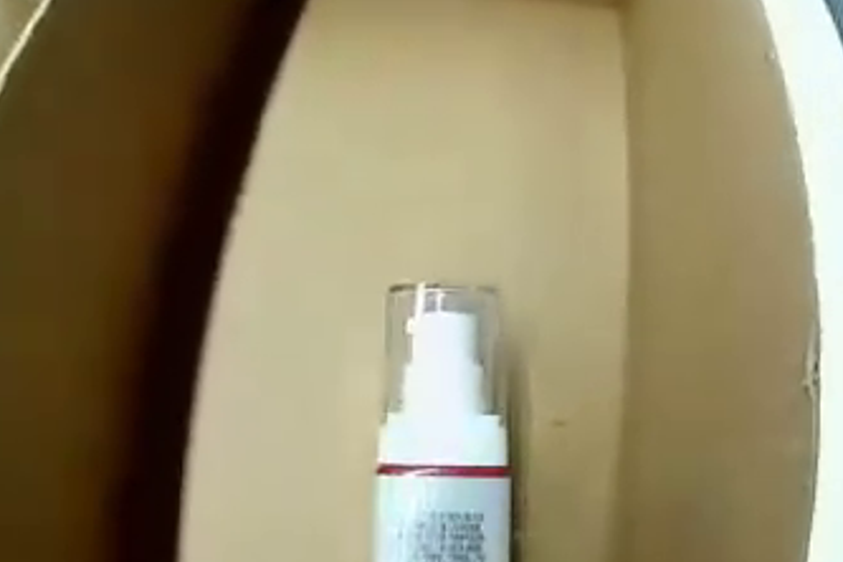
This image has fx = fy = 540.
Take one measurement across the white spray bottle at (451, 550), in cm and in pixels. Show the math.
Actual span ≈ 2.8 cm
Opposite edges: (370, 550), (510, 550)
Span in pixels = 510 - 370 = 140 px
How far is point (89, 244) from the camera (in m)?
0.11
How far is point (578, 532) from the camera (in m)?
0.15
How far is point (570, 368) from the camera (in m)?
0.15
